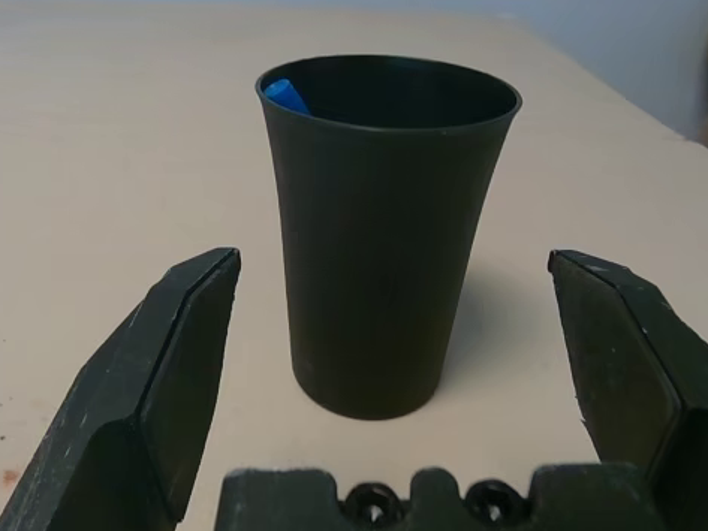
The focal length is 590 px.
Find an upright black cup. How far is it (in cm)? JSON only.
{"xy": [374, 250], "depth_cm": 17.2}
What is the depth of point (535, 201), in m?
0.369
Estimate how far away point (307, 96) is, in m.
0.211
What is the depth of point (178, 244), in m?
0.305
